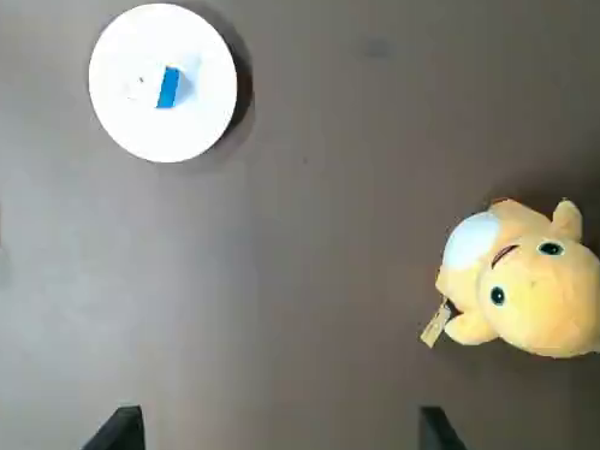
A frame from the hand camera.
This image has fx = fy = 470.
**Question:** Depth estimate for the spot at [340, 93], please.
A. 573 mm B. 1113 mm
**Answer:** A. 573 mm

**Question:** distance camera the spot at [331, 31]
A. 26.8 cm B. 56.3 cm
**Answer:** B. 56.3 cm

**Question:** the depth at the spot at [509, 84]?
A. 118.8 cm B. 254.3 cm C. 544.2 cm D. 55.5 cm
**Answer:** D. 55.5 cm

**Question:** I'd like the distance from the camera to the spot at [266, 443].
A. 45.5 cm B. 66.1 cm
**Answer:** B. 66.1 cm

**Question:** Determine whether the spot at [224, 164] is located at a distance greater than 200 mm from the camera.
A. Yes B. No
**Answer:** A. Yes

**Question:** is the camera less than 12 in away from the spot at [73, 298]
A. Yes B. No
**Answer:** B. No

